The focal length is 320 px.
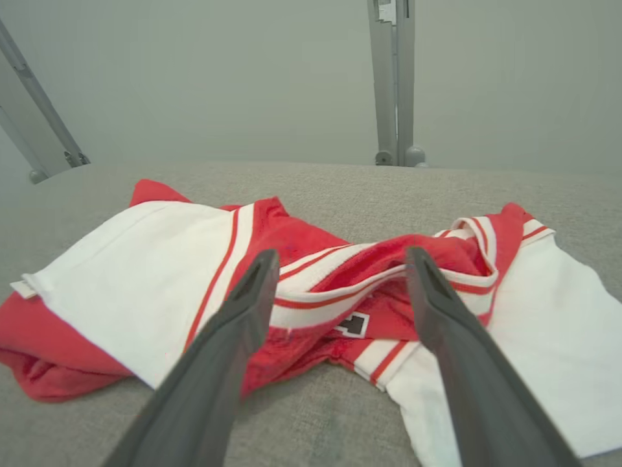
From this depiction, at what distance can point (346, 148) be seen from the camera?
0.69m

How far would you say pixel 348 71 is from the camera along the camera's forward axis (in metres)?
0.59

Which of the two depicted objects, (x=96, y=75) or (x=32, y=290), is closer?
(x=32, y=290)

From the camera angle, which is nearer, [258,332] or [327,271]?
[258,332]

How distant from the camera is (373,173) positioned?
35.0 cm

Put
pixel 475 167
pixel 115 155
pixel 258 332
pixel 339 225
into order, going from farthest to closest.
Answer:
pixel 115 155 → pixel 475 167 → pixel 339 225 → pixel 258 332

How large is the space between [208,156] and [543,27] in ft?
2.47

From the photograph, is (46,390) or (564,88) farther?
(564,88)

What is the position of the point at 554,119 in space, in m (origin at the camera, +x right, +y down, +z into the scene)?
(0.411, -0.194, 0.508)

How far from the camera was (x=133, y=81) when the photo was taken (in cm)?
80.2

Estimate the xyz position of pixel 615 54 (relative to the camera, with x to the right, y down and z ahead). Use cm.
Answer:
(44.8, -26.5, 42.4)

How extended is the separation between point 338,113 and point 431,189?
0.41 meters

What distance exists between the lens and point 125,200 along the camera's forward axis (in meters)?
0.38

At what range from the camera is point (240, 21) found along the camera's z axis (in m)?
0.61

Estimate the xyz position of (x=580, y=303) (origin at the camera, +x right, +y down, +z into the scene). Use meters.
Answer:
(0.155, 0.040, 0.173)

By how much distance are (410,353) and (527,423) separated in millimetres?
112

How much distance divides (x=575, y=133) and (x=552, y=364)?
1.776 feet

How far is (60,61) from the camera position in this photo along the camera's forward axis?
2.803 feet

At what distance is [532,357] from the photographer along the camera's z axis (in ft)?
0.51

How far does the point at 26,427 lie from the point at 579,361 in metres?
0.30

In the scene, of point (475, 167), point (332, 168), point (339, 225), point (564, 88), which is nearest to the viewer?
point (339, 225)

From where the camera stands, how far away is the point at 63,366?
177 millimetres

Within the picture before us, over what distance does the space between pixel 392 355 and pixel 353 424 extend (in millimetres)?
37
